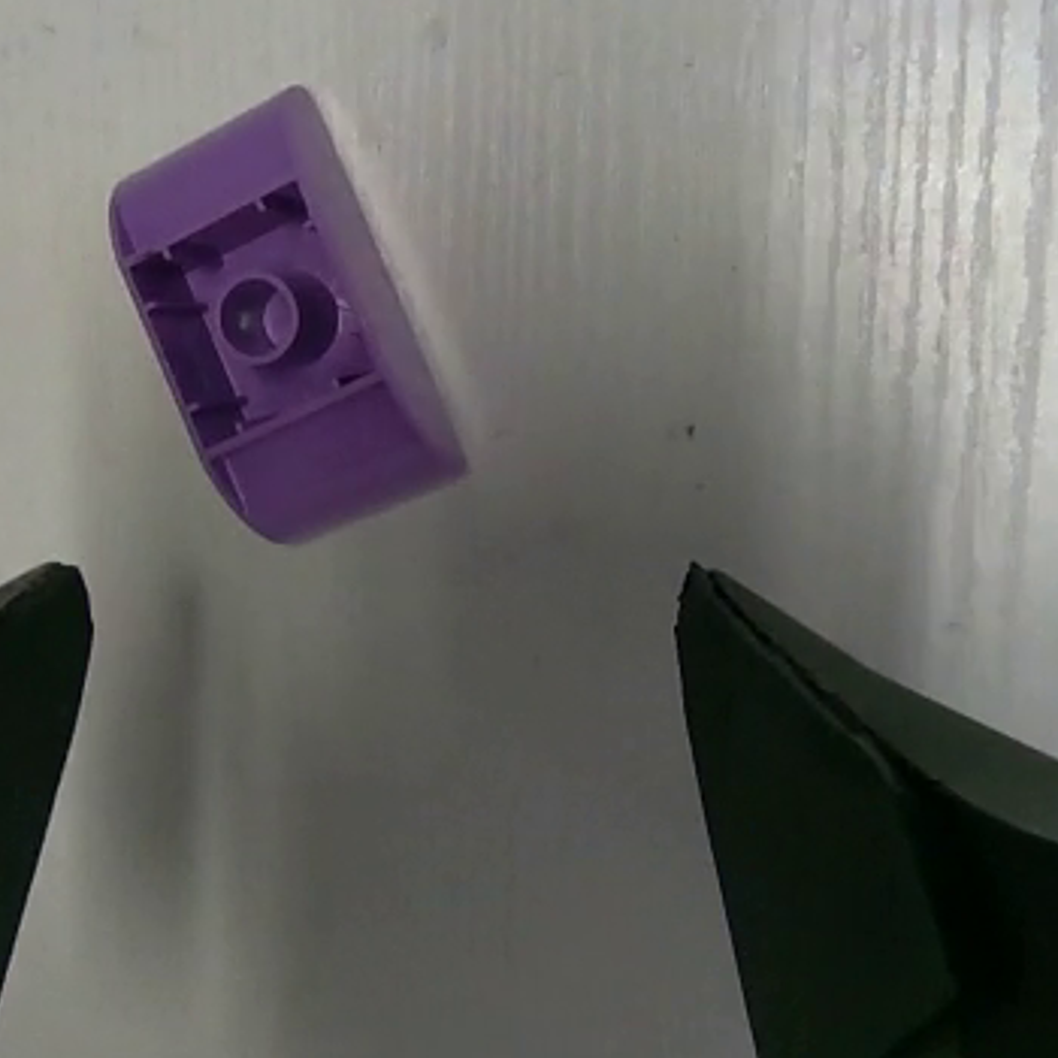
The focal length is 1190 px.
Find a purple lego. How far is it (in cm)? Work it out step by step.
Location: (252, 264)
Opposite edges: (199, 141), (357, 514)
Size in pixels = √((357 − 199)² + (514 − 141)²) = 405 px
Real size ≈ 5.8 cm
Distance from the camera = focal length × real size ÷ size in pixels = 1190 × 5.8 ÷ 405 = 17.0 cm
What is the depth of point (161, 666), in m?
0.202
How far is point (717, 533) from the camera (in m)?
0.174
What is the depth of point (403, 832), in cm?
19.3
